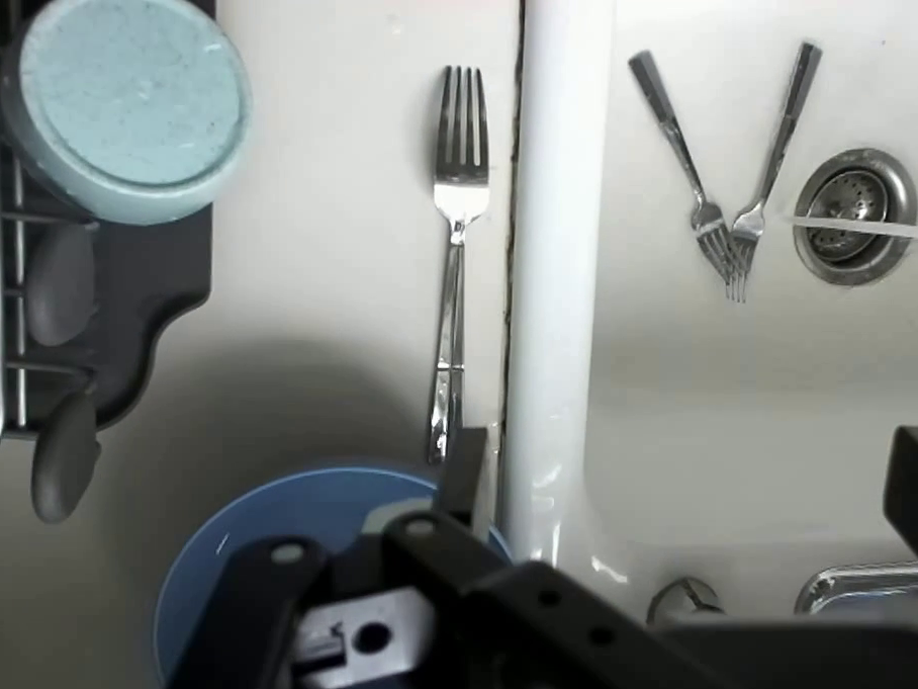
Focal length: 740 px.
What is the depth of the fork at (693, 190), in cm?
56.8
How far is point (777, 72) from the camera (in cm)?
56.7
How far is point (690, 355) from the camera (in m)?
0.603
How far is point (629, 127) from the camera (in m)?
0.552
